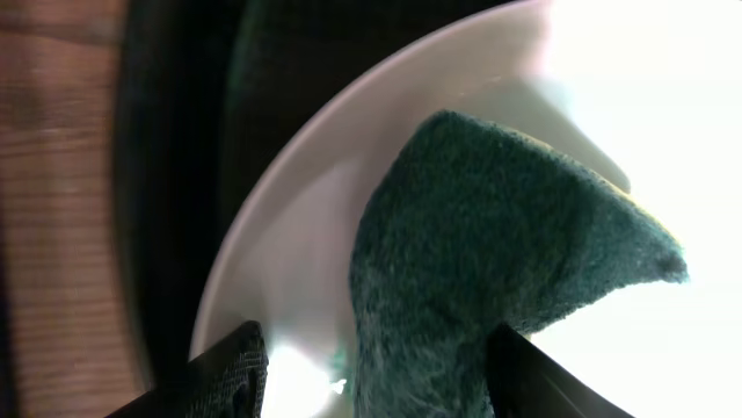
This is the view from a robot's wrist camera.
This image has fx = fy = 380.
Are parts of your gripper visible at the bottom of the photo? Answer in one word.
Yes
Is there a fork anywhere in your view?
No, there isn't one.
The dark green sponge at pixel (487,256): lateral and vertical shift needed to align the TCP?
2.9 cm right and 2.1 cm up
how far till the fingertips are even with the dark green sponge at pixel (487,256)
0.7 cm
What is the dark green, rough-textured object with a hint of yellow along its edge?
It looks like a scouring sponge.
